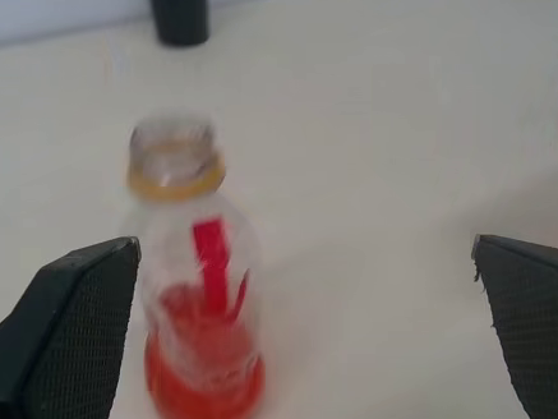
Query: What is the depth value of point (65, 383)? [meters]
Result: 0.07 meters
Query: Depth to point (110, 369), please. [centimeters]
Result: 8 centimeters
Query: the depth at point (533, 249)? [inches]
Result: 3 inches
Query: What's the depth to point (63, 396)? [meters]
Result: 0.07 meters
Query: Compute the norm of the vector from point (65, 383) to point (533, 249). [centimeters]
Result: 8 centimeters
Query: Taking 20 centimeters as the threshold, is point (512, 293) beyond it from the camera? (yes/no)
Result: No
